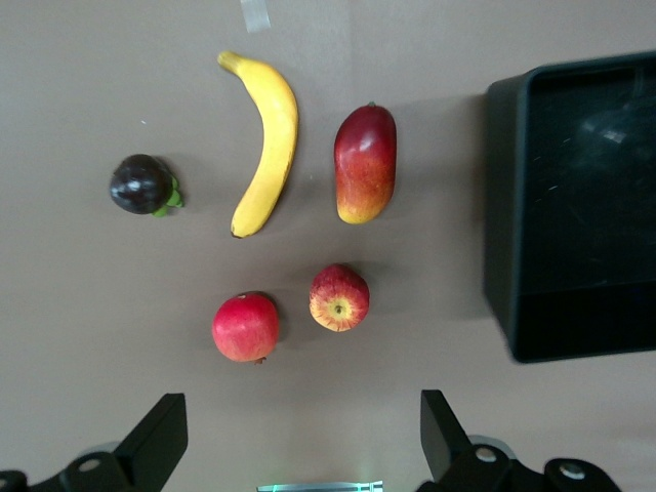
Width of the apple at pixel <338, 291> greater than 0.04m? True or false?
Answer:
true
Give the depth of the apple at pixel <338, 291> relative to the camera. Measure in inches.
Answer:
16.9in
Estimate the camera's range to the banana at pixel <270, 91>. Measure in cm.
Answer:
38.2cm
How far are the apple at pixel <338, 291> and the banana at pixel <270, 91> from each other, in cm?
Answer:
21.4cm
